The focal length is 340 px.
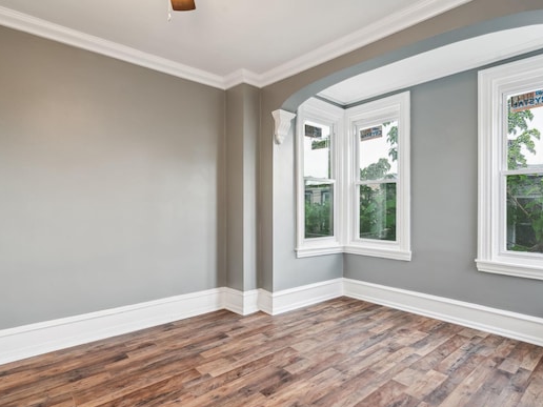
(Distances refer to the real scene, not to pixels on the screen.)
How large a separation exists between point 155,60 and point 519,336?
4.39 meters

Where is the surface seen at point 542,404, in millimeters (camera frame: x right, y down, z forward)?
(1709, 1267, 2039)

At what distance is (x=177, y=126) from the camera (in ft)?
12.0

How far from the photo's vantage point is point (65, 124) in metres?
2.98

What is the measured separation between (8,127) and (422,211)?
13.2 feet

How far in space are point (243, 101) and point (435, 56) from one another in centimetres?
203

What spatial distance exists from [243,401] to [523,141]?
10.9 feet

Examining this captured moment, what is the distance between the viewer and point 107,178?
10.5ft

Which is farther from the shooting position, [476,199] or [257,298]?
[257,298]

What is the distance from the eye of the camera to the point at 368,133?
4.46 m

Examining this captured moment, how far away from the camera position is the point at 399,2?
2.46 meters

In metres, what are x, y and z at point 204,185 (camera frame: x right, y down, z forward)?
(-0.76, -0.20, 3.88)

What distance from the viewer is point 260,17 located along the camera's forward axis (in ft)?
8.87

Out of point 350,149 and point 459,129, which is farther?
point 350,149

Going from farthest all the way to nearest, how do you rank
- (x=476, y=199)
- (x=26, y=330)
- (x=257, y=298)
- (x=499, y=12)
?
1. (x=257, y=298)
2. (x=476, y=199)
3. (x=26, y=330)
4. (x=499, y=12)

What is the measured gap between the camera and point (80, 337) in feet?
9.95

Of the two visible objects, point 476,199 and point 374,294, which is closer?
point 476,199

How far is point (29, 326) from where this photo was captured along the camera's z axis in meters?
2.81

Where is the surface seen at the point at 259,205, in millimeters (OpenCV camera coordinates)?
(-139, 26, 3992)

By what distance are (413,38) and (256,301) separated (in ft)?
10.0

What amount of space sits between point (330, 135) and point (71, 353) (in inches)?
147

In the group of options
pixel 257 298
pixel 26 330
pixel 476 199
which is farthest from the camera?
pixel 257 298

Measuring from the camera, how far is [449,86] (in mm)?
3565
